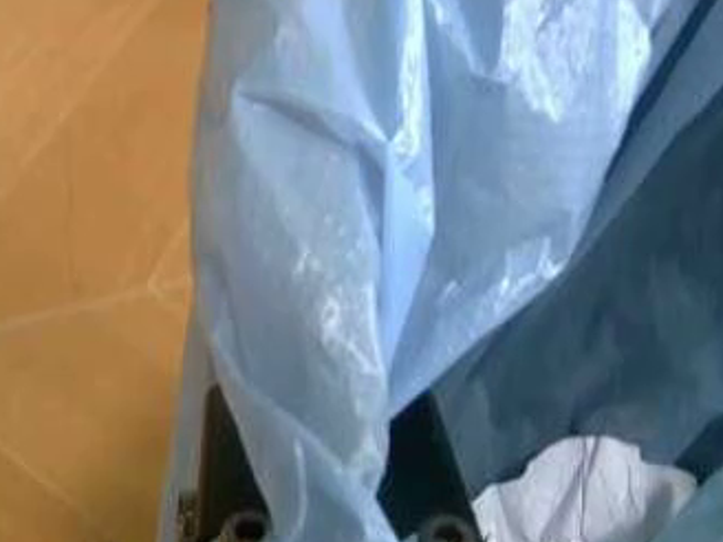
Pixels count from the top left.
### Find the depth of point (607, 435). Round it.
Depth: 10 inches.

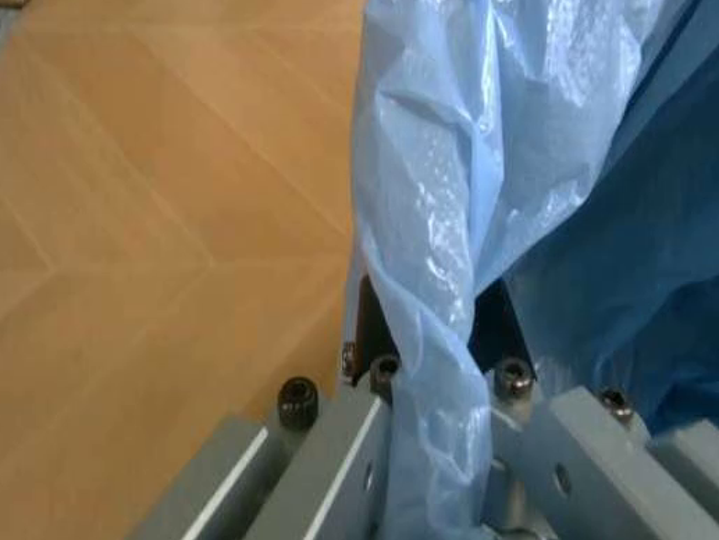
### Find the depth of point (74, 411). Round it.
Depth: 21 inches.

